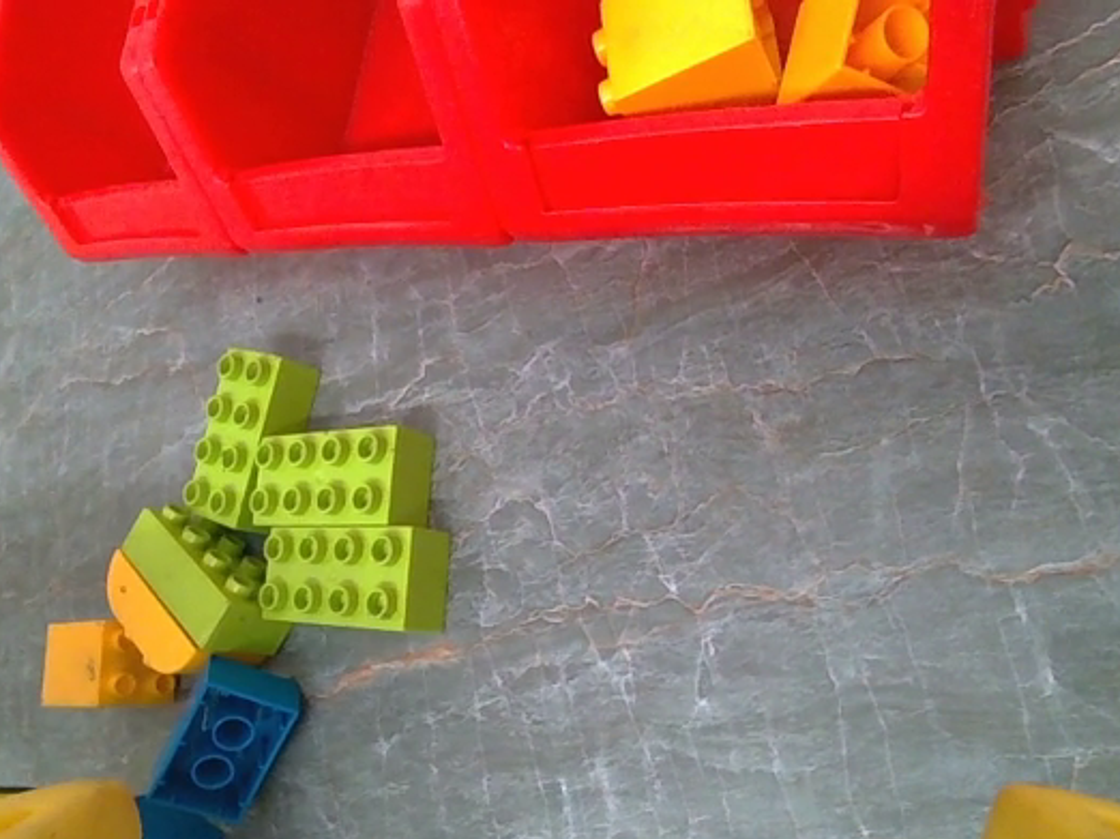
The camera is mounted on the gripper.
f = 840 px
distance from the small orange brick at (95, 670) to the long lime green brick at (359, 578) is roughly 12 cm
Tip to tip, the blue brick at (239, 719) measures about 5 cm.
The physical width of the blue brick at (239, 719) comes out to 3 cm.
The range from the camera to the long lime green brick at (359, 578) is 26 cm.
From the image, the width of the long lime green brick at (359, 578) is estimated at 3 cm.
